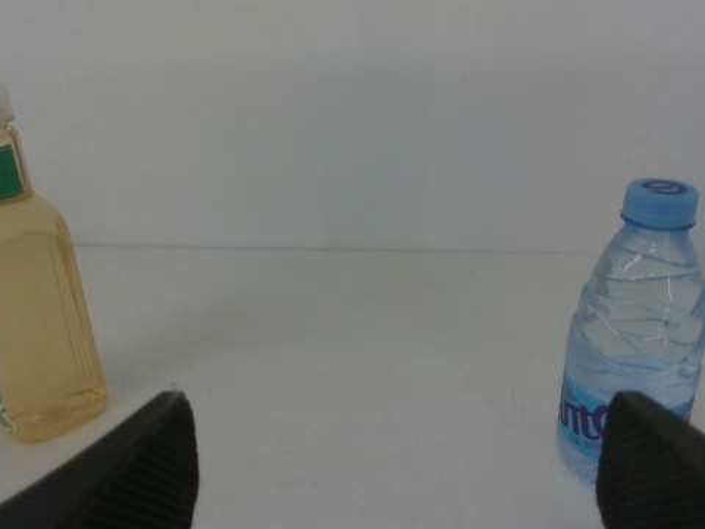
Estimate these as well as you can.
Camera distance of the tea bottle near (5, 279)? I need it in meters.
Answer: About 0.355 meters from the camera.
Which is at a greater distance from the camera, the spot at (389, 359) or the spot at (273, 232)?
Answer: My answer is the spot at (273, 232).
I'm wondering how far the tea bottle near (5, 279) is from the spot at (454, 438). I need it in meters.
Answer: Close to 0.264 meters.
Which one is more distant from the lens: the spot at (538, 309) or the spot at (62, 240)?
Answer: The spot at (538, 309) is farther.
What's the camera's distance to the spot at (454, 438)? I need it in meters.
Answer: Roughly 0.395 meters from the viewpoint.
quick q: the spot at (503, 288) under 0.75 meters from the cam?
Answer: yes
